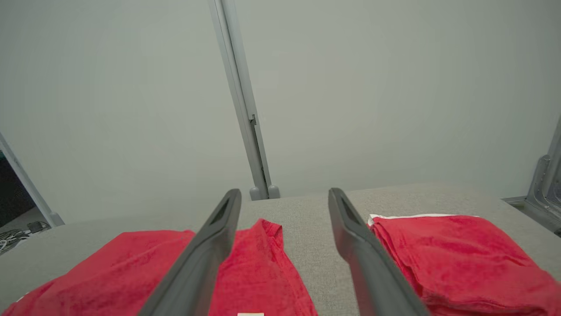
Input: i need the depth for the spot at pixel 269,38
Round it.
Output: About 59cm from the camera.
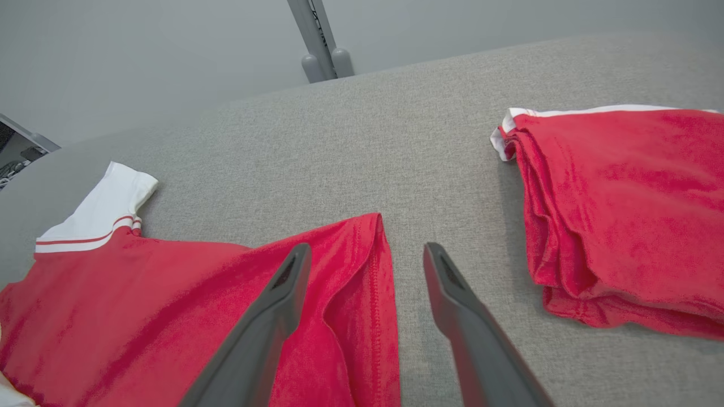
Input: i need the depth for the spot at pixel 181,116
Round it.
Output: About 38cm from the camera.
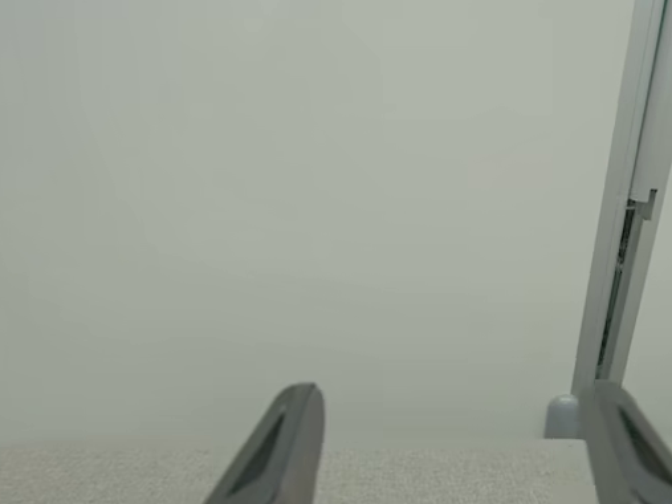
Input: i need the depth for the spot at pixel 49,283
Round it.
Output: About 77cm from the camera.
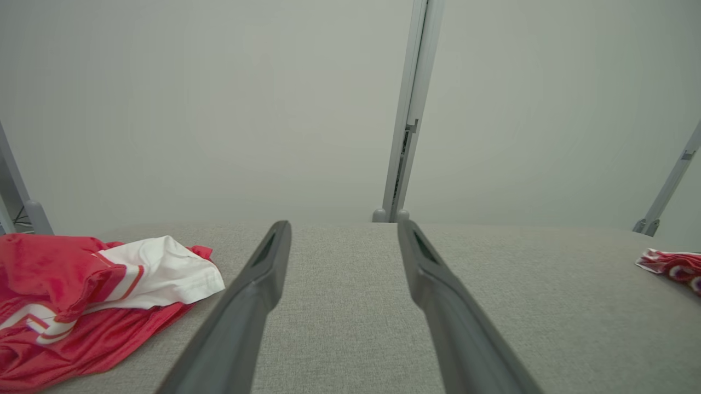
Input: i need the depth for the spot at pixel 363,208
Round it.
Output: About 78cm from the camera.
